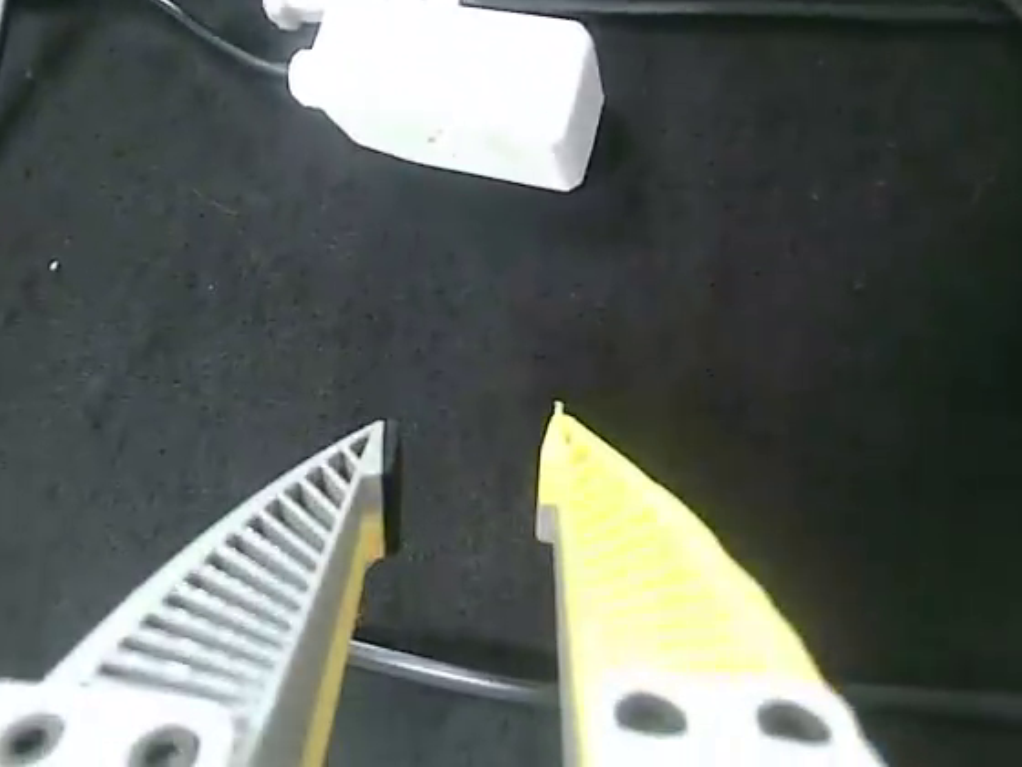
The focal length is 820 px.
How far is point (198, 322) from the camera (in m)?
0.232
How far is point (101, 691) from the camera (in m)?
0.076
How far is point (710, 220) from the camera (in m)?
0.195
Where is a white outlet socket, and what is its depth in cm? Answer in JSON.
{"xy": [453, 73], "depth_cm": 18.3}
